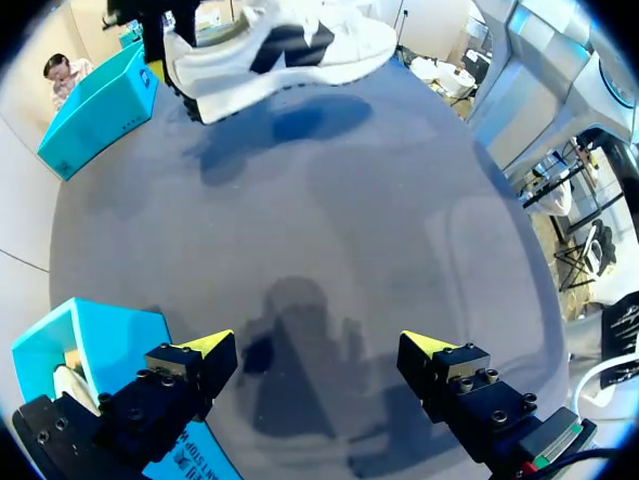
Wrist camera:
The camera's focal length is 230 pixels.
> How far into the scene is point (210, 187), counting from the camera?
0.288 metres
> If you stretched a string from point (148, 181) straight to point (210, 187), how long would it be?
0.127 metres
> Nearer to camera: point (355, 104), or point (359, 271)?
Point (359, 271)
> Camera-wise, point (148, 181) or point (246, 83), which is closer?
Point (246, 83)
